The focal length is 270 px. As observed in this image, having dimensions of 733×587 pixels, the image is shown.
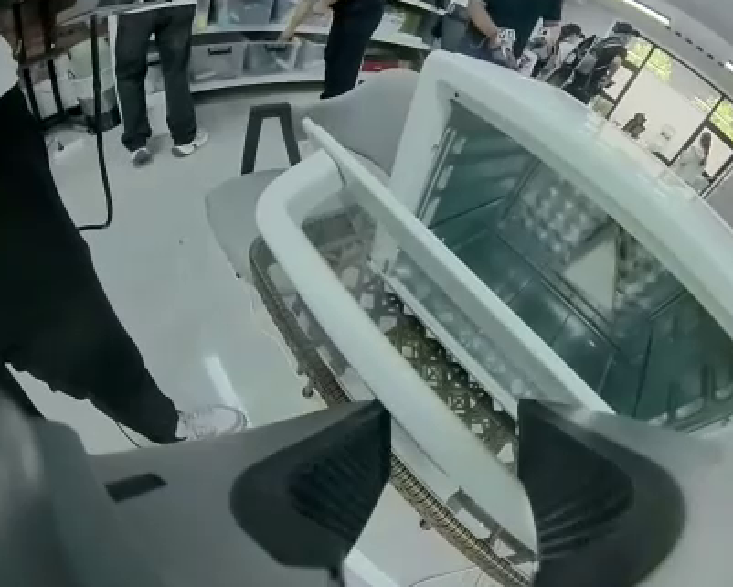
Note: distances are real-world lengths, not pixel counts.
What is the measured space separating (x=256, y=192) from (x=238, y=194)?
0.163 ft

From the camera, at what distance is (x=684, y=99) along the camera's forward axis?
2.012 m

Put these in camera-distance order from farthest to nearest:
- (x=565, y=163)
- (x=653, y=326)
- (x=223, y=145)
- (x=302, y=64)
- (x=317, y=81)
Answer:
(x=317, y=81) > (x=302, y=64) > (x=223, y=145) > (x=653, y=326) > (x=565, y=163)

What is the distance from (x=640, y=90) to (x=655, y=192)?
6425 millimetres

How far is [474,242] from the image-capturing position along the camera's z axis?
1.432 feet

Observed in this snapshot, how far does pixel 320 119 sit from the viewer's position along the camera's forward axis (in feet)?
2.497

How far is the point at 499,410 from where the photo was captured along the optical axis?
0.296 metres

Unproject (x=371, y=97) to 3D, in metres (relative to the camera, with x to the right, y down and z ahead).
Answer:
(-0.013, -0.543, 0.680)

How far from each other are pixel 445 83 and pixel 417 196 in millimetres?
106

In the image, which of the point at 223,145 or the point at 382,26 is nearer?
the point at 223,145

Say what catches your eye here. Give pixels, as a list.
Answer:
- white door handle (346, 302)

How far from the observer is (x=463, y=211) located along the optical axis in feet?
1.080

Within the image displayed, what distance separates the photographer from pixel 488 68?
0.511 ft

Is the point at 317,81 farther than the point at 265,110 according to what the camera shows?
Yes

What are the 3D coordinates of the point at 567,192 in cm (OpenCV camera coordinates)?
(29.0, -15.0, 31.7)

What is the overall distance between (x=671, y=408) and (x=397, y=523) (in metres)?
0.843

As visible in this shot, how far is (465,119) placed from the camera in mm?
191

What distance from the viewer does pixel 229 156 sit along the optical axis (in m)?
1.620
